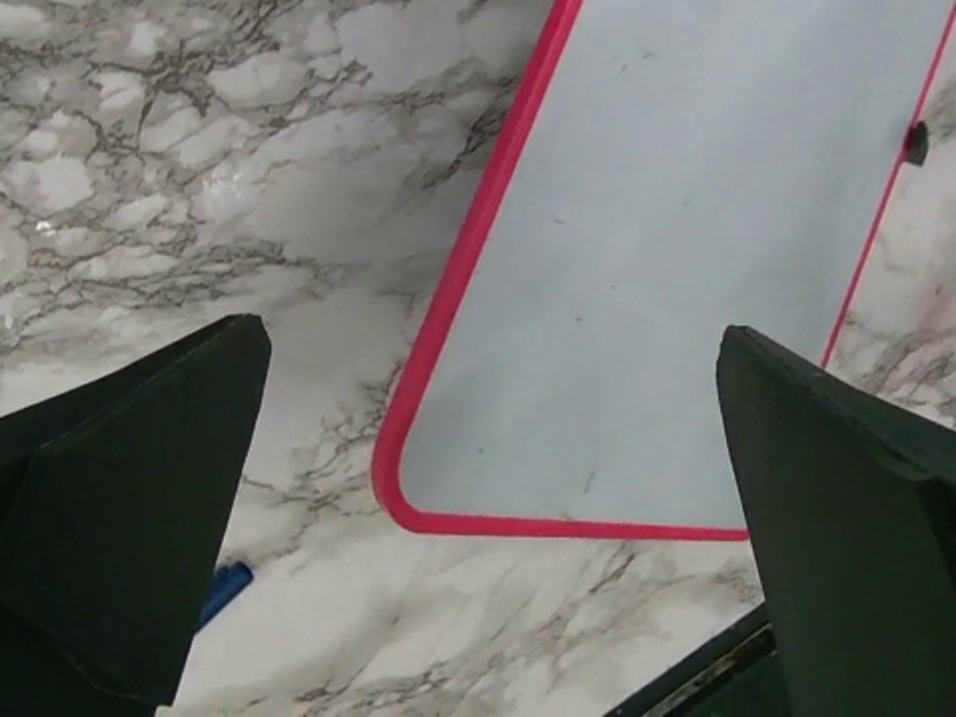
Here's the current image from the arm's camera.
> how far forward must the claw go to be level with the blue-ended pen seen at (x=234, y=578)
Tell me briefly.
27 millimetres.
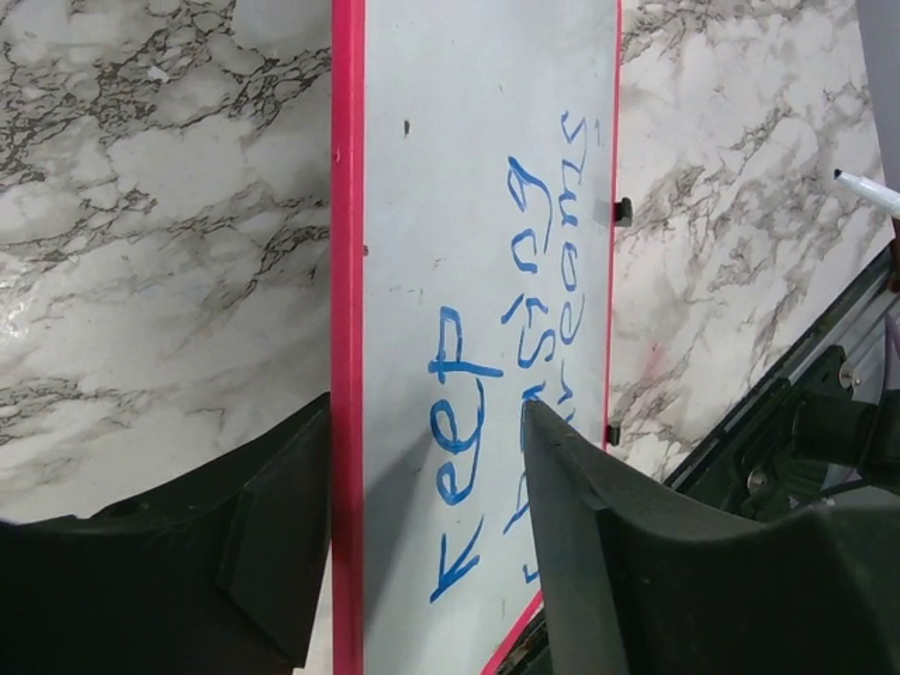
> how far forward must the claw go to be level with the whiteboard seen at (x=485, y=118)
Tell me briefly.
94 millimetres.
